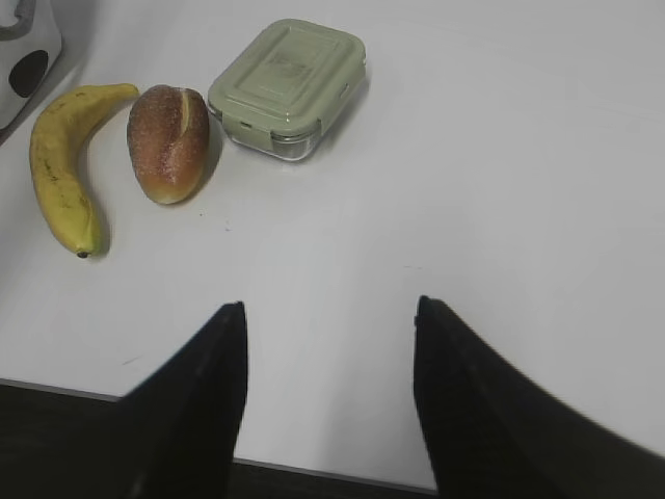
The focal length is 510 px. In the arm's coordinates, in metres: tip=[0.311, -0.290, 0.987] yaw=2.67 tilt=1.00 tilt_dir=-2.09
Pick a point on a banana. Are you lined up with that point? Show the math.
Banana: at (57, 167)
Where the gripper would land if lowered vertically: (295, 476)
Gap right in the picture ≈ -0.195 m
Gap up in the picture ≈ 0.223 m
Picture right, in the arm's axes = (cos(yaw), sin(yaw)) = (cos(2.67), sin(2.67)) = (-0.891, 0.454)
Picture up, in the arm's axes = (-sin(yaw), cos(yaw)) = (-0.454, -0.891)
Move = gap right · picture right + gap up · picture up = -0.195 · (-0.891, 0.454) + 0.223 · (-0.454, -0.891) = (0.073, -0.287) m
New position = tip + move = (0.311, -0.290) + (0.073, -0.287) = (0.384, -0.577) m
Distance to move = √(0.073² + (-0.287)²) = 0.296 m
Lined up (within 0.02 m)? 0.296 ≥ 0.02, so no
